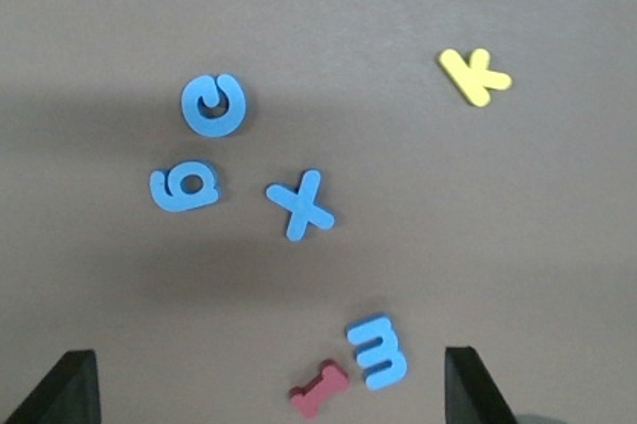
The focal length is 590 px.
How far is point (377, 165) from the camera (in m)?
0.30
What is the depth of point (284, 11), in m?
0.29
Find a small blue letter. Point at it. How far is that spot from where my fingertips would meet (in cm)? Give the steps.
Where the fingertips would meet: at (272, 357), depth ≈ 16.4 cm
Small blue letter: at (208, 93), depth ≈ 29.1 cm
Forward = object depth − fingertip depth = 29.1 − 16.4 = 12.7 cm
Right of the fingertips ≈ -4.0 cm
Down from the fingertips ≈ -8.4 cm
Distance = √(forward² + right² + down²) = √(12.7² + (-4.0)² + (-8.4)²) = 15.7 cm
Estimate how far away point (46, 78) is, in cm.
29.3
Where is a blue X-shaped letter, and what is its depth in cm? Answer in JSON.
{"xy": [299, 202], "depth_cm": 29.9}
